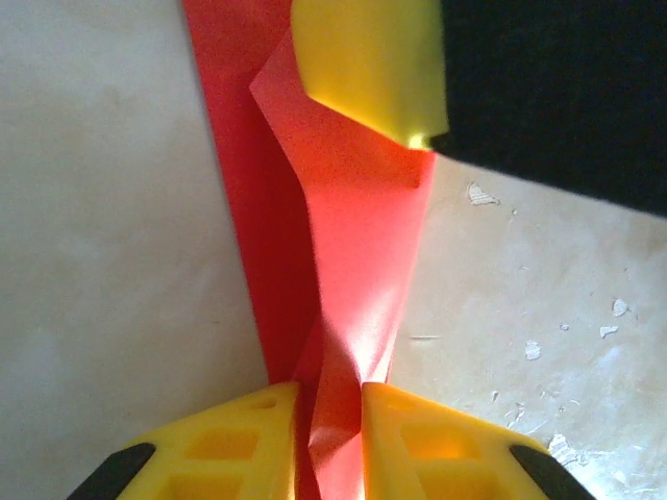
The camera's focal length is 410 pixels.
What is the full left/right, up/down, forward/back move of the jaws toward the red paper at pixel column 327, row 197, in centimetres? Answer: left by 0.1 cm; up by 4.4 cm; forward by 1.6 cm
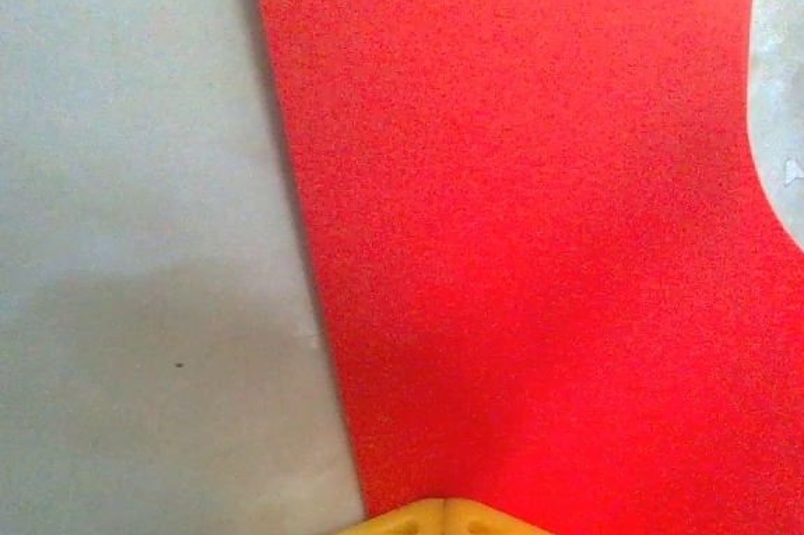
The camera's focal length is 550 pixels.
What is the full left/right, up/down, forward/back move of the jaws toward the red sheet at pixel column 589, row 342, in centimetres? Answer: right by 2.6 cm; up by 2.6 cm; forward by 1.8 cm
